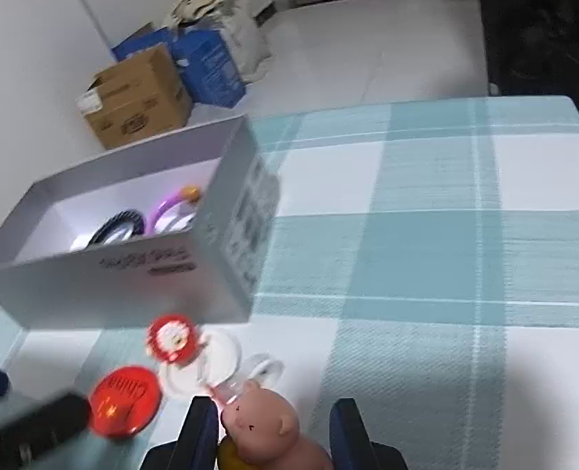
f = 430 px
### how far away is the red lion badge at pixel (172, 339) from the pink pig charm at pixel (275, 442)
The vector from the pink pig charm at pixel (275, 442) to the red lion badge at pixel (172, 339) has a length of 3.9 inches.

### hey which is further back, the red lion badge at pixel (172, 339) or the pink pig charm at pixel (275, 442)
Of the red lion badge at pixel (172, 339) and the pink pig charm at pixel (275, 442), the one with the larger depth is the red lion badge.

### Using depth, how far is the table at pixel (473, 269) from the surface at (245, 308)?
The Euclidean distance from the table at pixel (473, 269) to the surface at (245, 308) measures 4.3 inches.

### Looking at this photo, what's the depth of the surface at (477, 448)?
Measured from the camera, the surface at (477, 448) is 5.0 inches away.

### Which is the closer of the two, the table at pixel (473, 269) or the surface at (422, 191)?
Comparing the table at pixel (473, 269) and the surface at (422, 191), the smaller distance from the camera belongs to the table at pixel (473, 269).

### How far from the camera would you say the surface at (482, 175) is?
Along the camera's viewing axis, the surface at (482, 175) is 9.0 inches out.

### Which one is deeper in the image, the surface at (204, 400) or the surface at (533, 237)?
Given the surface at (533, 237) and the surface at (204, 400), the farther one from the lens is the surface at (533, 237).

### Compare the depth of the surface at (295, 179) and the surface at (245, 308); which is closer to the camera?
Of the surface at (295, 179) and the surface at (245, 308), the camera is closer to the surface at (245, 308).

